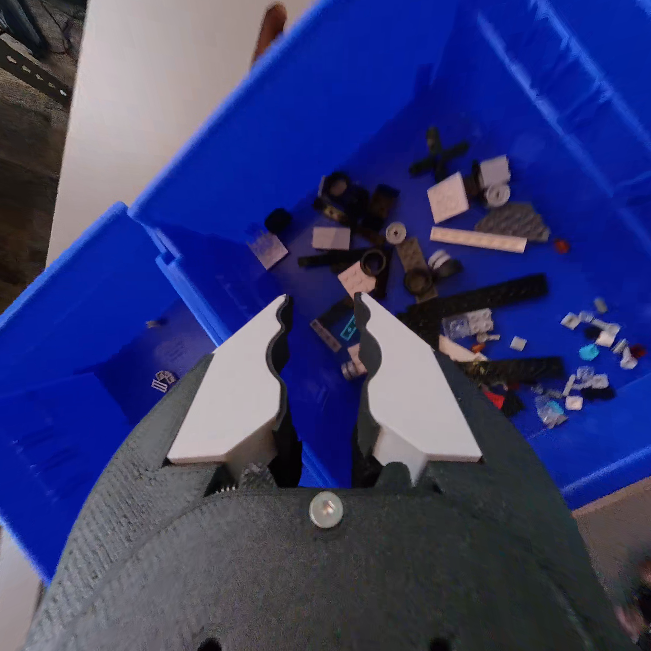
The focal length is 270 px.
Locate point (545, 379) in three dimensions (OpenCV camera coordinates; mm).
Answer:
(164, 40, 203)

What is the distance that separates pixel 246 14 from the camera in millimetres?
217

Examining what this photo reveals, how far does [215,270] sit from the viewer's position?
0.164 m

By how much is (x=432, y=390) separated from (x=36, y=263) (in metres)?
1.775

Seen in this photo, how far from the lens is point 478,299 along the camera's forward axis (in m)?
0.201

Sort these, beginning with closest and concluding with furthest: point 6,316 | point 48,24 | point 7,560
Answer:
1. point 6,316
2. point 7,560
3. point 48,24

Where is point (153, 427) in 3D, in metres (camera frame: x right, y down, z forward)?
(-0.044, 0.026, 0.069)

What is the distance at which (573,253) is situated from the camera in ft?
0.621

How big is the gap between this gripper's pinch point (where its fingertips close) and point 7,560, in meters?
0.526

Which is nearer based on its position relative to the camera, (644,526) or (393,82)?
(393,82)

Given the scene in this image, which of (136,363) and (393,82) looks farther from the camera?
(136,363)

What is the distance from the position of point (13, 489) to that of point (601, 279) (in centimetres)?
43.2

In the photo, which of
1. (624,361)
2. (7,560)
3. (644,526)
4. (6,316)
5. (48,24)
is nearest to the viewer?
(6,316)

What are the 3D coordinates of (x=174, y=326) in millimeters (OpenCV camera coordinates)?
(-142, 1, 257)

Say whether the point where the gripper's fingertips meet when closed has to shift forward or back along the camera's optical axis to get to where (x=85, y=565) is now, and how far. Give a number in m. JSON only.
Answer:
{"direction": "back", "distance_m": 0.105}

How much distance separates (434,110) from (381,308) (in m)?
0.175

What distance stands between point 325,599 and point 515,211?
9.20 inches

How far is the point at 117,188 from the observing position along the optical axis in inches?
9.89

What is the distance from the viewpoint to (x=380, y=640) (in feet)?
0.122

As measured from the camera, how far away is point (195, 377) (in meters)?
0.084

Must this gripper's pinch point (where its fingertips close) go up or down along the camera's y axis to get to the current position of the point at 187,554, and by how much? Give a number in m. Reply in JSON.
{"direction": "down", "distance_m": 0.054}

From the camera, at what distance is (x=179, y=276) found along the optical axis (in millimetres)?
139

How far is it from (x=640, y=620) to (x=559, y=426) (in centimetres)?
14.0

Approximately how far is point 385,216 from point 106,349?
0.894ft

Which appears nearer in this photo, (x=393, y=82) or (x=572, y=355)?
(x=393, y=82)

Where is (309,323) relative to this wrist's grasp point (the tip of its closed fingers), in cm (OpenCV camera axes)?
(-1.4, 1.4, 8.0)

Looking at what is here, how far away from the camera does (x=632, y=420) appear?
17.6 cm
